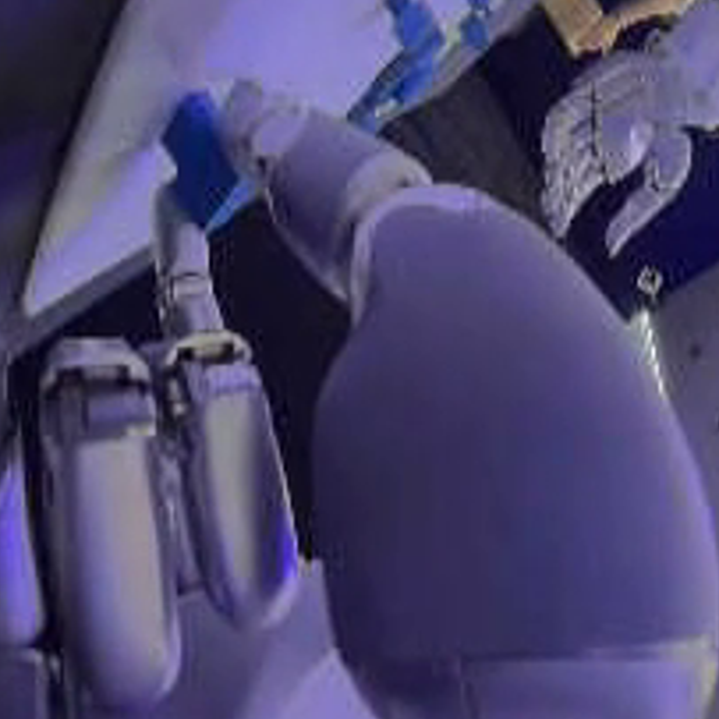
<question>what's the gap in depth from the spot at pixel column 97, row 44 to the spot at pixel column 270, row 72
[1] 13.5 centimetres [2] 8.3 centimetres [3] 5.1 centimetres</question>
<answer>3</answer>
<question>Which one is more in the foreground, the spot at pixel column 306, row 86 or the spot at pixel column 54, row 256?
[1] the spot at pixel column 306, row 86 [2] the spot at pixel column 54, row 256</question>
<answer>2</answer>
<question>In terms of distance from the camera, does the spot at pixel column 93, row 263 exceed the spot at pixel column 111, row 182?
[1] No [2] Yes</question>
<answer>2</answer>
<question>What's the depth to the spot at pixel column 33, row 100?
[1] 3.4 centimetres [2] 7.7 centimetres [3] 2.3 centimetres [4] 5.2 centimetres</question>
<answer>2</answer>
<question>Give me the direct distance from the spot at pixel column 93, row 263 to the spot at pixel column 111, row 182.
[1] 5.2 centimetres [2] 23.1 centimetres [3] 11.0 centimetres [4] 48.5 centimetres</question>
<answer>1</answer>
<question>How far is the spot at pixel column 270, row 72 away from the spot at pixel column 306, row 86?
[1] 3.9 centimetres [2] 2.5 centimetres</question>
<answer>1</answer>
